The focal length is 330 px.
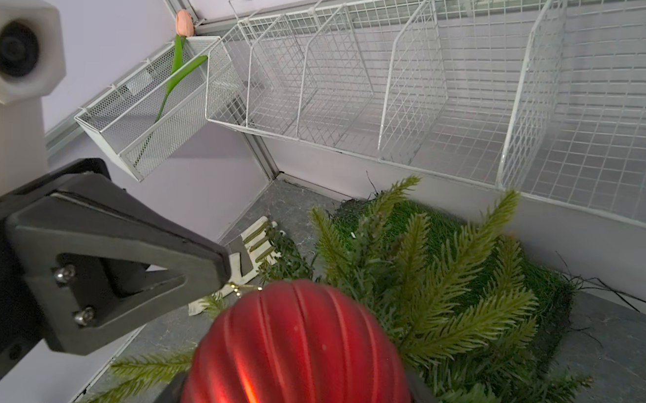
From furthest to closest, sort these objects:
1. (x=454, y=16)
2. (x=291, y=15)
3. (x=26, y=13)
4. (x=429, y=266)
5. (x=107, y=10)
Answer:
(x=107, y=10), (x=291, y=15), (x=454, y=16), (x=429, y=266), (x=26, y=13)

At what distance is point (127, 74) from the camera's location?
604 millimetres

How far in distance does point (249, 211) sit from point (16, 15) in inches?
29.45

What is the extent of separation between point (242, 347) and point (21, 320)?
0.401 feet

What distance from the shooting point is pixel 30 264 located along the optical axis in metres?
0.114

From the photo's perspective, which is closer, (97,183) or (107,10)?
(97,183)

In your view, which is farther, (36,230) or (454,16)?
(454,16)

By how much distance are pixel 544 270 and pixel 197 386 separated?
1.747ft

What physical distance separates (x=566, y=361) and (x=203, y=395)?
0.517 metres

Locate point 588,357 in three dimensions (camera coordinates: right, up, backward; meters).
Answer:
(0.321, -0.179, -0.437)

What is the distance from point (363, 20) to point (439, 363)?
0.359 m

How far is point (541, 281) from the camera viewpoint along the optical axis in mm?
469

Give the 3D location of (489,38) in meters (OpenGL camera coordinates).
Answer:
(0.164, 0.152, -0.351)

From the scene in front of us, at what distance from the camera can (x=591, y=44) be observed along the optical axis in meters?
0.307

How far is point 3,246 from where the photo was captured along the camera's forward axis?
10.9 cm

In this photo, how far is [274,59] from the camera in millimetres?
577

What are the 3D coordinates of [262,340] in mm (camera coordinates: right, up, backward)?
(-13, -27, -69)

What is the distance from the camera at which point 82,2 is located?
21.29 inches

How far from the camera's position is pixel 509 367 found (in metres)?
0.252

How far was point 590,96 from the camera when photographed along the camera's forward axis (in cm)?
34.0

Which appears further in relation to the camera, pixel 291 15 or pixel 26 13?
pixel 291 15

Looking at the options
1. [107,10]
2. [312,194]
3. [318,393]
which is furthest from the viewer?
[312,194]

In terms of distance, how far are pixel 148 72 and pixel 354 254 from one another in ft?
2.082
